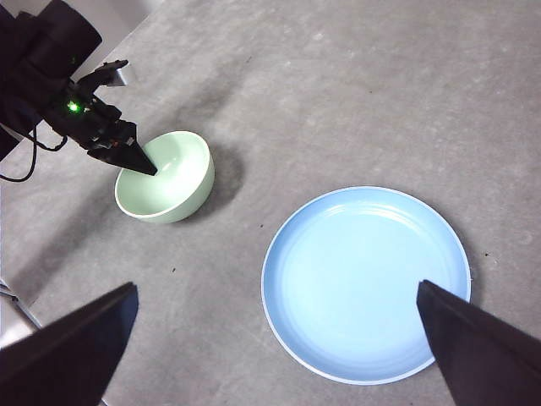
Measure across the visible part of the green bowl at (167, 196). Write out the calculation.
Physical span ≈ 13.1 cm
Edges: (134, 216), (204, 141)
Apparent span = sqrt((204 - 134)^2 + (216 - 141)^2) = 103 px
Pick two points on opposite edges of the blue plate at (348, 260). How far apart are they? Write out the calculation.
Physical span ≈ 19.8 cm
Edges: (312, 370), (412, 197)
Apparent span = sqrt((412 - 312)^2 + (370 - 197)^2) = 200 px
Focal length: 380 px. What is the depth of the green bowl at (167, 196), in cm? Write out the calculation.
Distance from the camera = focal length * physical span / apparent span = 380 * 13.1 / 103 = 48.3 cm
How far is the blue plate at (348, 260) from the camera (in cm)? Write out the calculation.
Distance from the camera = focal length * physical span / apparent span = 380 * 19.8 / 200 = 37.6 cm
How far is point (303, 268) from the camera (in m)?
0.412
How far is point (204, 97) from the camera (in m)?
0.630
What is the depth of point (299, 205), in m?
0.465
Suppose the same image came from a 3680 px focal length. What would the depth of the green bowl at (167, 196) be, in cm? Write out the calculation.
Distance from the camera = focal length * physical span / apparent span = 3680 * 13.1 / 103 = 468.0 cm
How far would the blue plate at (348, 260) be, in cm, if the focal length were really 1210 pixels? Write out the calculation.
Distance from the camera = focal length * physical span / apparent span = 1210 * 19.8 / 200 = 119.8 cm
